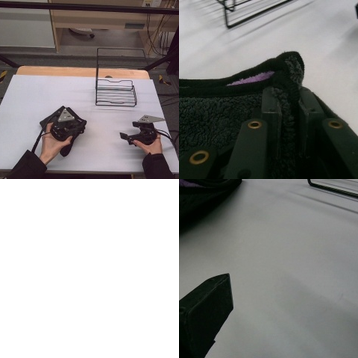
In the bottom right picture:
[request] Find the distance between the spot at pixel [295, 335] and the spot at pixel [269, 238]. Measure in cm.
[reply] 11.4cm.
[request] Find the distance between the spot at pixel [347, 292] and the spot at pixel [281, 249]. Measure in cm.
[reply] 8.3cm.
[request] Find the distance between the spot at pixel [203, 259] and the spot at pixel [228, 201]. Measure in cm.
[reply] 12.0cm.
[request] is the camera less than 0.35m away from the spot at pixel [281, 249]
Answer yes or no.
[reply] Yes.
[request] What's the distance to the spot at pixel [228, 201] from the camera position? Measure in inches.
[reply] 10.9in.
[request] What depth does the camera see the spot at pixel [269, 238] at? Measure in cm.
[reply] 19.4cm.
